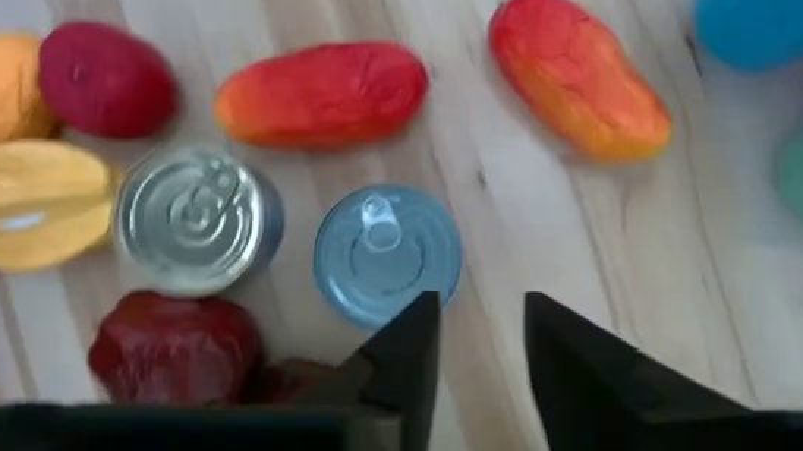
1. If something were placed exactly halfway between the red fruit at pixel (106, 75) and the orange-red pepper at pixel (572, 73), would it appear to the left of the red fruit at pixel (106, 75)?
No
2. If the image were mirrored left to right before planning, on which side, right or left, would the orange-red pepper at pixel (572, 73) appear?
Left
